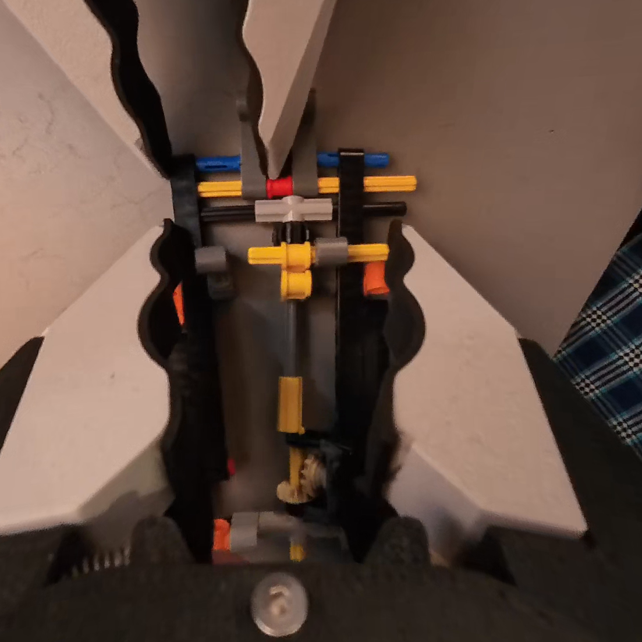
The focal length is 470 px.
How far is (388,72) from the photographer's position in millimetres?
154

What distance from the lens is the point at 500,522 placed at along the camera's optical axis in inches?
2.58

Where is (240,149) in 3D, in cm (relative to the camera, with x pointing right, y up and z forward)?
(-2.7, 5.7, 14.8)

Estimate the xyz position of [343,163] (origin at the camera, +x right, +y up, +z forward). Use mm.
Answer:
(6, 50, 143)

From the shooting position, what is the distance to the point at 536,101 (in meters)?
0.16

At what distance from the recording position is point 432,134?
158mm

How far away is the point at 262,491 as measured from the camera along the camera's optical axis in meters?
0.16

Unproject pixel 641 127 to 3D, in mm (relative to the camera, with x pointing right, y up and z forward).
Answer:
(111, 69, 168)

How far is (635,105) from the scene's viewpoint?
0.17 metres

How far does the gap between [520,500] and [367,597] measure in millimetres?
27

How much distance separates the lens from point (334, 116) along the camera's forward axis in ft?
0.50

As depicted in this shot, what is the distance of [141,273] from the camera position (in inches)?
4.11

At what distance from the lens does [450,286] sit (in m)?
0.11
